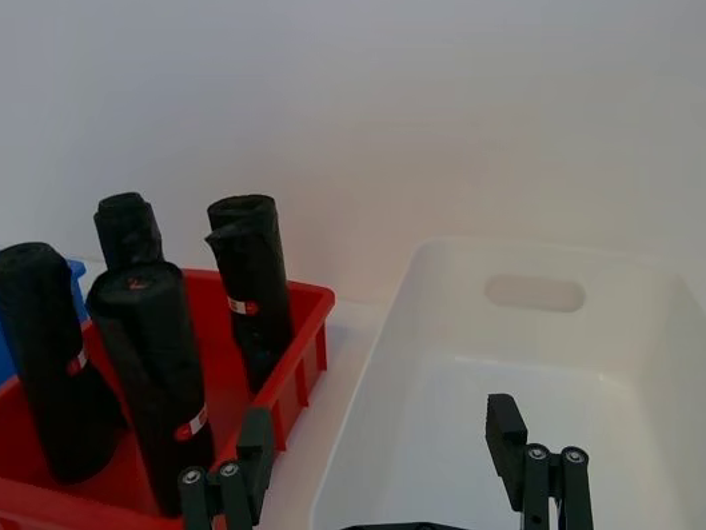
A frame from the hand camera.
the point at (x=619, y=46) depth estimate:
38.1 centimeters.
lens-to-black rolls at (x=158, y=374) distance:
27.9 centimeters.
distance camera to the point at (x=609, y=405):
40.5 centimeters.
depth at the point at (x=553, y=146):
42.8 centimeters.
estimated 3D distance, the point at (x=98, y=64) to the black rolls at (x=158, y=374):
38.7 centimeters.
